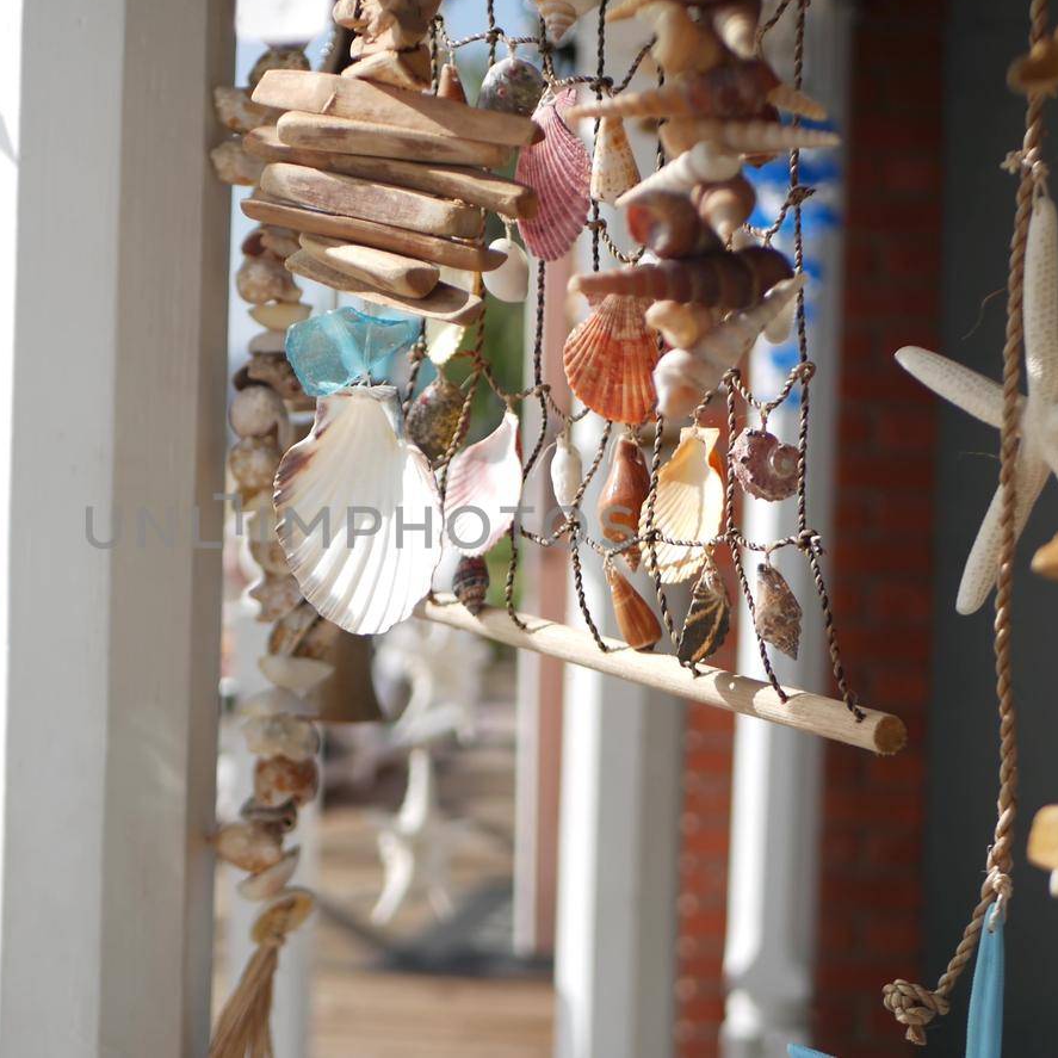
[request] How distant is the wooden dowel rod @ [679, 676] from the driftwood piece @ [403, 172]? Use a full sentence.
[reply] The distance from the driftwood piece @ [403, 172] to the wooden dowel rod @ [679, 676] is 0.214 m.
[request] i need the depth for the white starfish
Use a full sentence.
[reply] The image puts the white starfish at a depth of 0.608 m.
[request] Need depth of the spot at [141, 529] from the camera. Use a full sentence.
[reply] Relative to the camera, the spot at [141, 529] sits at a depth of 0.816 m.
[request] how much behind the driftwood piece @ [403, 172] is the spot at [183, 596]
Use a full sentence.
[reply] The spot at [183, 596] sits deeper in the scene than the driftwood piece @ [403, 172], by 0.111 m.
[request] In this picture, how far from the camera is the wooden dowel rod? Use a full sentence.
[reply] Seen from the camera, the wooden dowel rod lies at a depth of 0.664 m.
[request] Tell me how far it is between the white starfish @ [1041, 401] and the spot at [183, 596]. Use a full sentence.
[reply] Between the white starfish @ [1041, 401] and the spot at [183, 596], the distance is 0.371 m.
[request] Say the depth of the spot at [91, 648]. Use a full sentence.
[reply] The image puts the spot at [91, 648] at a depth of 0.816 m.
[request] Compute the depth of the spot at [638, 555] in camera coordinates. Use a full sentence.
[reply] The estimated depth of the spot at [638, 555] from the camera is 0.708 m.
